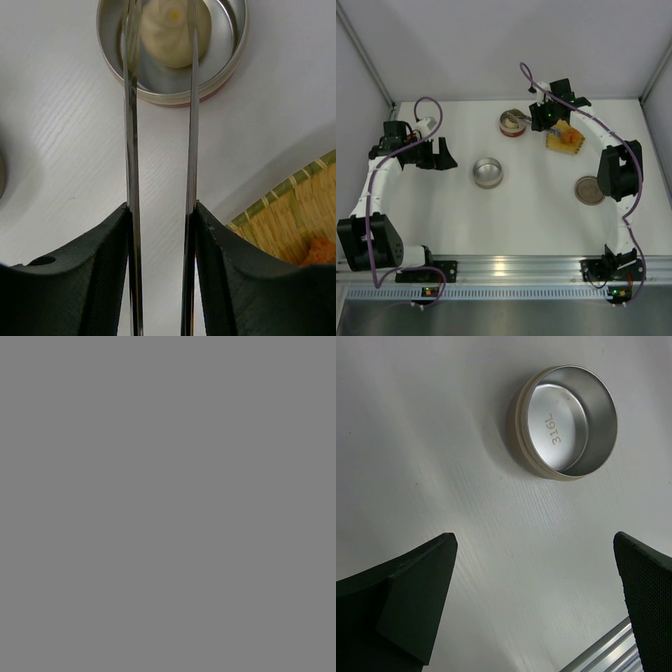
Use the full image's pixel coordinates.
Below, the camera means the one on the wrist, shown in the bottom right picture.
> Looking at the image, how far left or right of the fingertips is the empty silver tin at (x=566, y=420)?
3.8 cm to the right
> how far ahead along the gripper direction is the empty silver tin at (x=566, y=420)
Around 20.2 cm
